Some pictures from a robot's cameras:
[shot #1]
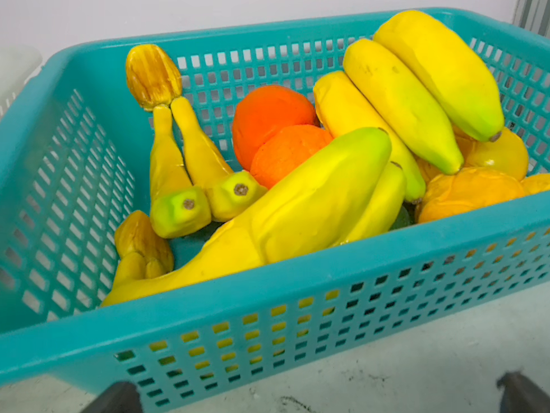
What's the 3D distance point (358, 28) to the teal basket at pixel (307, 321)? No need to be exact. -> Somewhere around 261 mm.
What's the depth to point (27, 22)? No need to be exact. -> The camera is 355 mm from point (27, 22).
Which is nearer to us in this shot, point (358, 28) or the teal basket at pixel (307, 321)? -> The teal basket at pixel (307, 321) is nearer the lens.
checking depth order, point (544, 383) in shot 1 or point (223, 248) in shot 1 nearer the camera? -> Point (223, 248) in shot 1, it seems.
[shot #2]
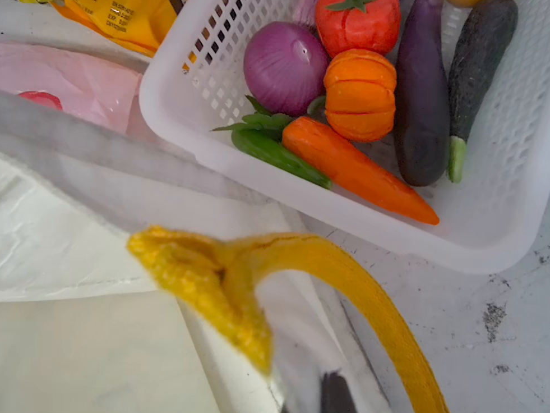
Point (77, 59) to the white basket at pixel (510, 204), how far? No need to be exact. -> Roughly 369 mm in a straight line.
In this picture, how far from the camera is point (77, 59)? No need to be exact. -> That's 354 mm.
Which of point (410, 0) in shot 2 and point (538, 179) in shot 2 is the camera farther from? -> Point (410, 0) in shot 2, I'd say.
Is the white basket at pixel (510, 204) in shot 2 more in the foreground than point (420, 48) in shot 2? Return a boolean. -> true
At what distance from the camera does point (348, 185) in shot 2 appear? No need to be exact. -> It's about 296 mm away.
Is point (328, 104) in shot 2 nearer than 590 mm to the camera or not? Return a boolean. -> true
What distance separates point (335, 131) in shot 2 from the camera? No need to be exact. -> Depth: 302 mm.
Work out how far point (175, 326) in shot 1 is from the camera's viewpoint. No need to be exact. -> I'd say 107 mm.
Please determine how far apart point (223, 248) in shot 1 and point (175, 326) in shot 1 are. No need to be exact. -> Estimated: 46 mm.
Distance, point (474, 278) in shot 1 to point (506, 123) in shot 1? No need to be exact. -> ~168 mm
